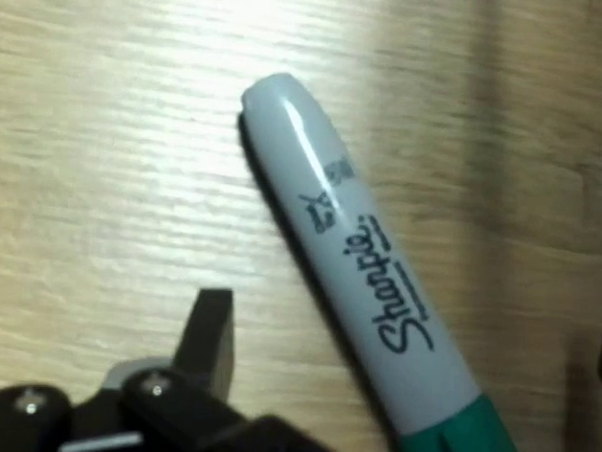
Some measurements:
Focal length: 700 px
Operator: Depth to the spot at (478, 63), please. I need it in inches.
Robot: 7.8 inches
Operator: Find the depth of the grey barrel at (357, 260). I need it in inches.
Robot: 6.4 inches
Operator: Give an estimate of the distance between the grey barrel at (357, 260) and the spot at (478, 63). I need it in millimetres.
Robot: 72 millimetres
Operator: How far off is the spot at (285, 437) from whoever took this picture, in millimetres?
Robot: 94 millimetres
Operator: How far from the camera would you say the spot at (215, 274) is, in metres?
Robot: 0.171 metres
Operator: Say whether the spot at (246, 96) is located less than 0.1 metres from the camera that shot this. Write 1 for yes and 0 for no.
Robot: 0
